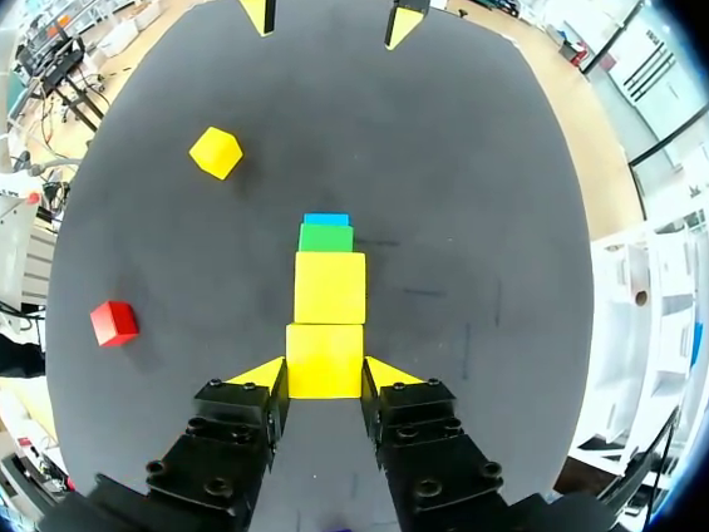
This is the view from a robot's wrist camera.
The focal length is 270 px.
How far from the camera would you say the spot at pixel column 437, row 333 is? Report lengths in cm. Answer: 20
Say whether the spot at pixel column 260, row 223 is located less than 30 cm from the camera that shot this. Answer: yes
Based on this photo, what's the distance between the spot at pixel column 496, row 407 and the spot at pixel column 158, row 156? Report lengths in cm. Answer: 41
